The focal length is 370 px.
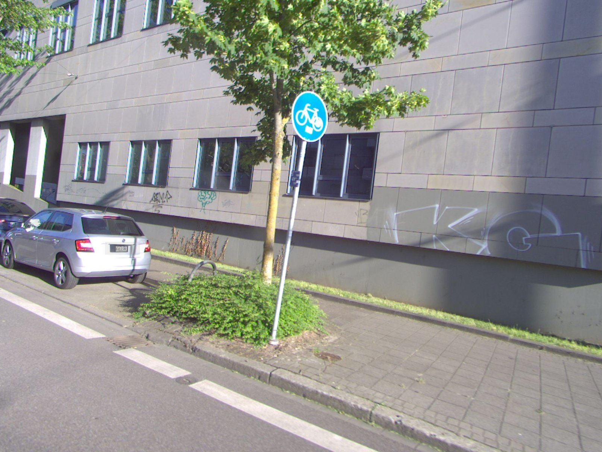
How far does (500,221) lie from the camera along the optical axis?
7645mm

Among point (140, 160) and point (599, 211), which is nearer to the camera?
point (599, 211)

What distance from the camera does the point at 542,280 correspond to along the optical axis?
7.32 metres

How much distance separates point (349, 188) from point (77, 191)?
1311 centimetres

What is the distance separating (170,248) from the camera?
1327cm

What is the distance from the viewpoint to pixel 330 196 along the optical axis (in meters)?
9.90

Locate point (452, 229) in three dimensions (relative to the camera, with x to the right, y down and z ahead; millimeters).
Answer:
(3325, 81, 8133)

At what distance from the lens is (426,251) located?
8545 mm

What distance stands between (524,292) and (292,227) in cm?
575

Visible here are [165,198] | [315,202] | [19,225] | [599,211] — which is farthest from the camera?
[165,198]

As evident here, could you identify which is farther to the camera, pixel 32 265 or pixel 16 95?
pixel 16 95

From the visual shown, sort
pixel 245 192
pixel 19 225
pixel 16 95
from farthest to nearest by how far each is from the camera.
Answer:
pixel 16 95, pixel 245 192, pixel 19 225

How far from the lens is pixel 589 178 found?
690cm

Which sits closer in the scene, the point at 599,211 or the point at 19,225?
the point at 599,211

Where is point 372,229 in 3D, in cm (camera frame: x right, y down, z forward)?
(176, 9, 911)

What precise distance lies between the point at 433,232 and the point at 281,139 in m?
4.44

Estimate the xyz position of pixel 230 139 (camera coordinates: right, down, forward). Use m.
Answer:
(-2.27, -2.65, 12.02)

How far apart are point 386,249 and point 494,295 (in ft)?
8.22

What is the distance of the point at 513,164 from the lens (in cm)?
762

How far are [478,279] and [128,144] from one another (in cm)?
1332

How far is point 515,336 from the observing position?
250 inches

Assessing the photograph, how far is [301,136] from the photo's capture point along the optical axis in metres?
4.77

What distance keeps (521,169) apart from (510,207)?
0.76 meters
